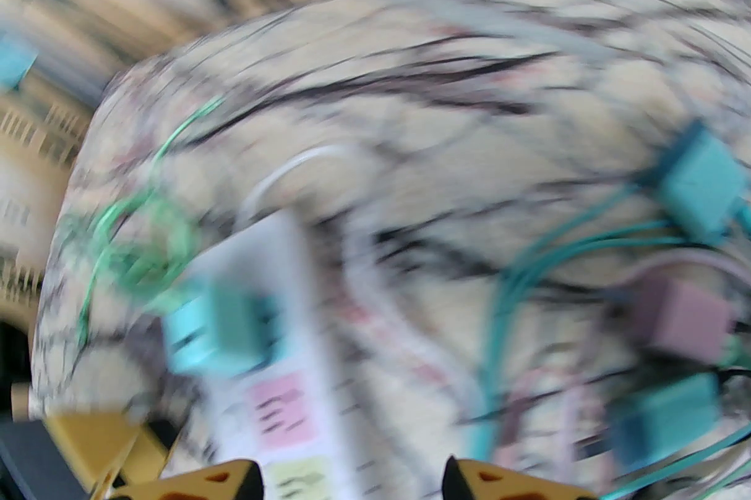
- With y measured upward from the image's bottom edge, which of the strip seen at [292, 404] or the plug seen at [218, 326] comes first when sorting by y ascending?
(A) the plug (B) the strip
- B
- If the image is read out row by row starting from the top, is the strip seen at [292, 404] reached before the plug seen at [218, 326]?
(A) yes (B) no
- B
